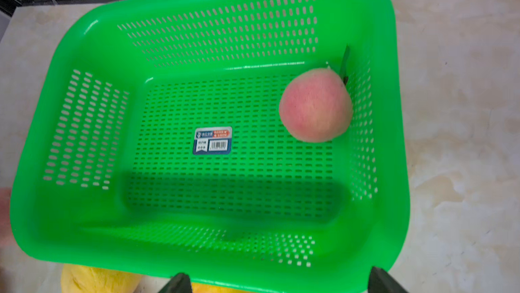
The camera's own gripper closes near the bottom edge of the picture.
<question>how much to nudge the hand left or right for the green basket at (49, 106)</question>
<answer>left by 26.7 cm</answer>
<question>How far does the hand need to go straight ahead to be even with the green basket?</question>
<answer>approx. 19.2 cm</answer>
